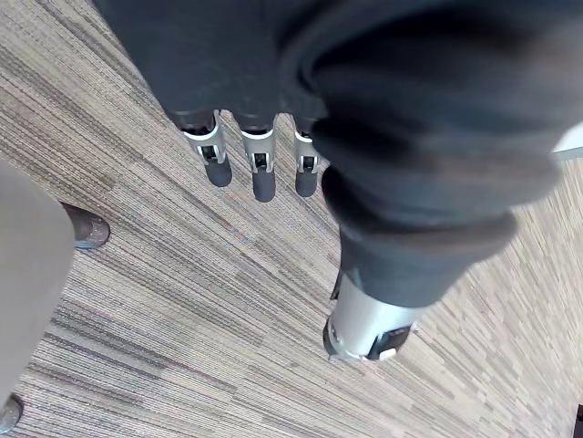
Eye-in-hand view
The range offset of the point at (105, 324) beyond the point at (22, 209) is 345mm.
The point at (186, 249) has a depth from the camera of 595mm.
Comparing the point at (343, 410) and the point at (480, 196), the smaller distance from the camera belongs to the point at (480, 196).
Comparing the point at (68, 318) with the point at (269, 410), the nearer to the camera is the point at (68, 318).
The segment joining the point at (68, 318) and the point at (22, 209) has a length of 428mm.
